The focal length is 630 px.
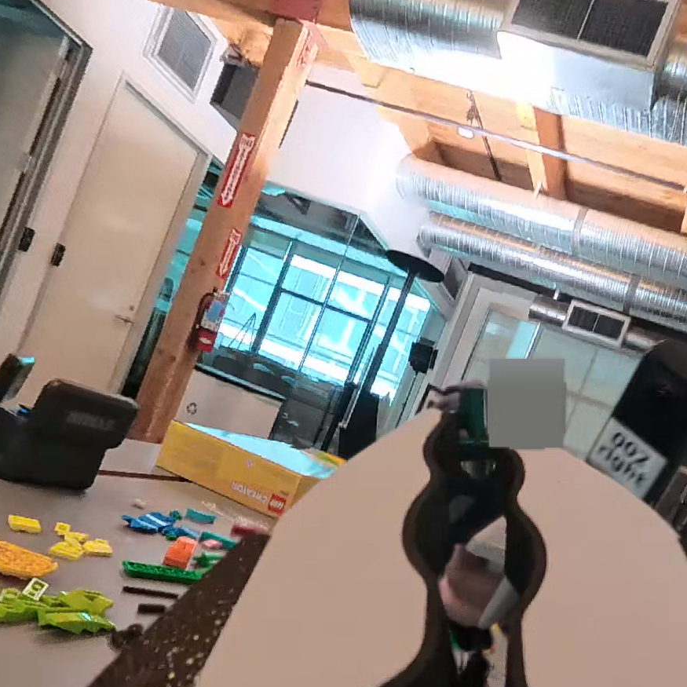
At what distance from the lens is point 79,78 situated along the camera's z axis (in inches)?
189.99

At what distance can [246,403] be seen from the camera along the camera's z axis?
5.02 meters

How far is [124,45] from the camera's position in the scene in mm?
5027

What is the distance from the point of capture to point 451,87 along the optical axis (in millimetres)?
5154

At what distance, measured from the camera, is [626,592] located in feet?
0.24
